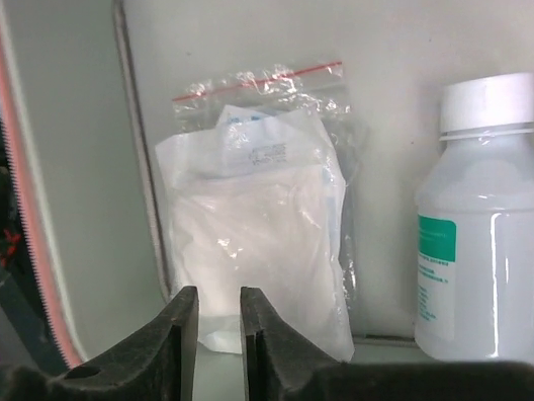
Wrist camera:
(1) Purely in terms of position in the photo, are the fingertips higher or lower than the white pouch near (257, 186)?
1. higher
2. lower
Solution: 2. lower
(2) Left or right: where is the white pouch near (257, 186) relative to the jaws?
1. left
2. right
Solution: 2. right
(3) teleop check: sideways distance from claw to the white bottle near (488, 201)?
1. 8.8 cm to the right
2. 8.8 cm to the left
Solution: 1. 8.8 cm to the right
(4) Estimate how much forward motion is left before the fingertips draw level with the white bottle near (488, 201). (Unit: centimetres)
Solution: 0.9 cm
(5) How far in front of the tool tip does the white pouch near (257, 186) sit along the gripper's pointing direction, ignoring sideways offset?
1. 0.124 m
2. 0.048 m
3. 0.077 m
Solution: 2. 0.048 m
